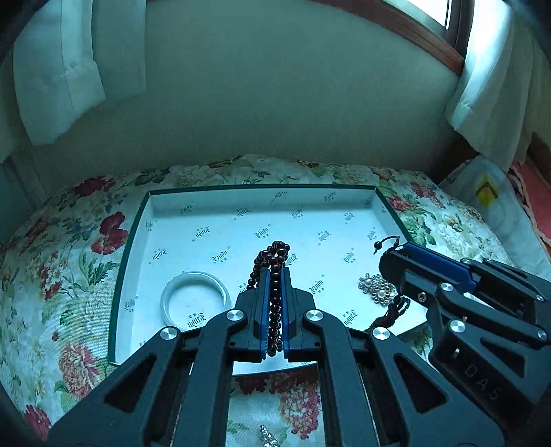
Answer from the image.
Operator: In this picture, how far from the camera is point (411, 193), in centimetres? Number only.
Robot: 41.4
Operator: Now determine: point (153, 214) or point (404, 219), which is farther from the camera?
Robot: point (404, 219)
Operator: Could you estimate how far point (384, 65) is from the camera, in centimetres? Number only.
Robot: 34.3
Operator: What's the z-distance of point (328, 109) from the camera, in centimetres? Number only.
Robot: 42.0
Operator: For this image, is the camera closer to point (289, 316) or not, when compared with point (394, 277)?
Robot: Yes
